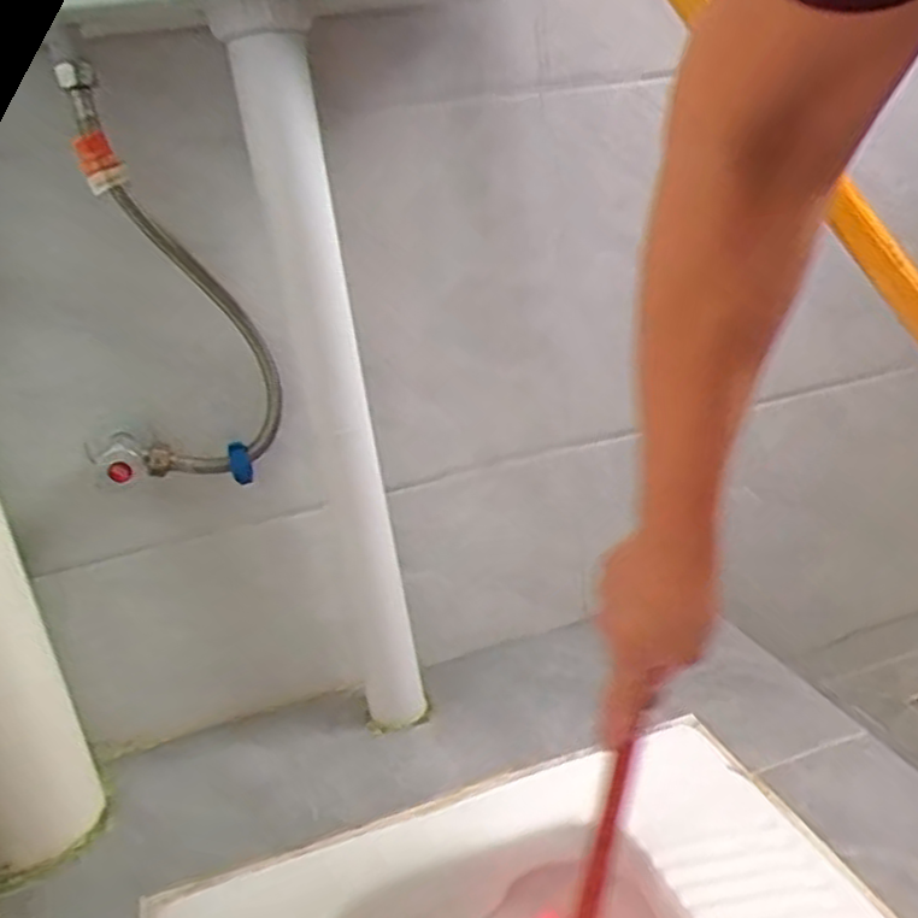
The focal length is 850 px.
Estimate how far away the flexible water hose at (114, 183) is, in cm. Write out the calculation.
Edge pixels: (82, 59), (130, 482)
True span ≈ 29.3 cm
Span in the image = sqrt((130 - 82)^2 + (482 - 59)^2) = 426 px
Distance = focal length * true span / span in the image = 850 * 29.3 / 426 = 58.5 cm
